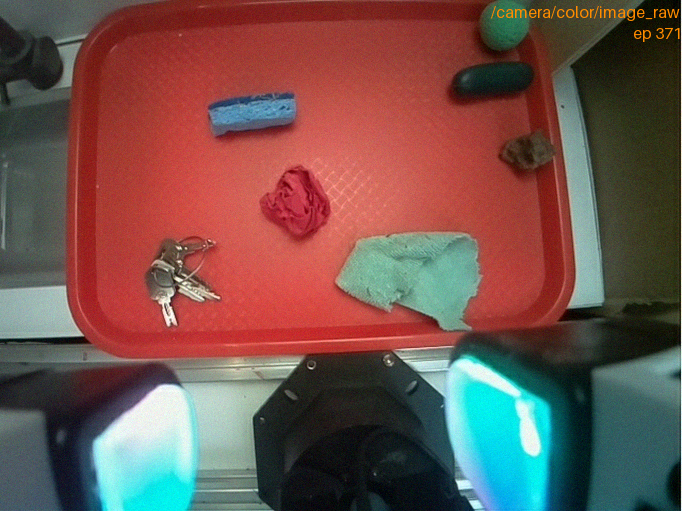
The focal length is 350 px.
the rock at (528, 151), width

1.6 inches

